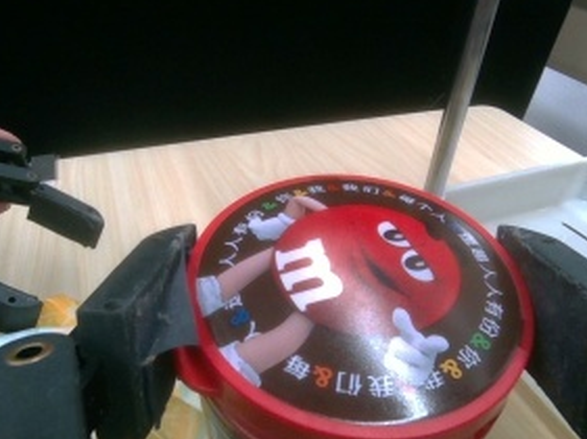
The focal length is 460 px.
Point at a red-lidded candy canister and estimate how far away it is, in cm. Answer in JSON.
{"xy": [354, 368], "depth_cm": 6.9}
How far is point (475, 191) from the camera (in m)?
0.296
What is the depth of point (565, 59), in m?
1.422
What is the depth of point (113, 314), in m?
0.063
